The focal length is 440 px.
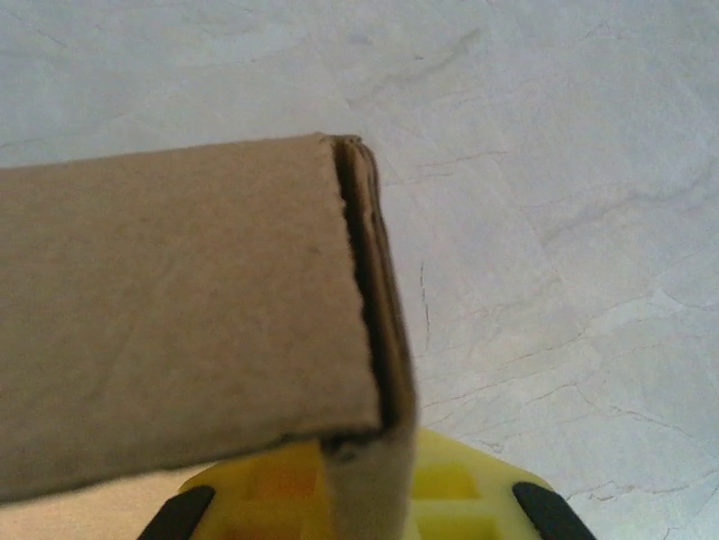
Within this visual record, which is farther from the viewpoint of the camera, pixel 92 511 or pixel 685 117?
pixel 685 117

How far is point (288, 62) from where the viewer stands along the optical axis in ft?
0.69

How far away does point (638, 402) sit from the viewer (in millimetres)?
285

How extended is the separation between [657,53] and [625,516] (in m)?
0.31

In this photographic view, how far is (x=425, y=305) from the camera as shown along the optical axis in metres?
0.23

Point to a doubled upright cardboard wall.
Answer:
[376, 338]

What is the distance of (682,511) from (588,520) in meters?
0.08

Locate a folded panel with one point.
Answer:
[180,315]

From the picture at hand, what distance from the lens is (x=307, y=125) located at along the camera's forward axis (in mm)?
213

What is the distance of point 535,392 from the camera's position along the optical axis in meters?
0.26

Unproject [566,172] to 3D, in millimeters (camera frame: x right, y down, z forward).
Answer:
(130, -60, 268)

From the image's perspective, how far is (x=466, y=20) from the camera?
0.25 metres

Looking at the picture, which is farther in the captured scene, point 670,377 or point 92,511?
point 670,377

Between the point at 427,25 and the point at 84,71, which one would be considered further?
the point at 427,25

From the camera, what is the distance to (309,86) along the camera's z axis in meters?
0.21

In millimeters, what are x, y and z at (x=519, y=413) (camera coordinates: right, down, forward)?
(95, 81, 252)

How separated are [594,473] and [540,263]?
0.443 ft

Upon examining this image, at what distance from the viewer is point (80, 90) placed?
180mm
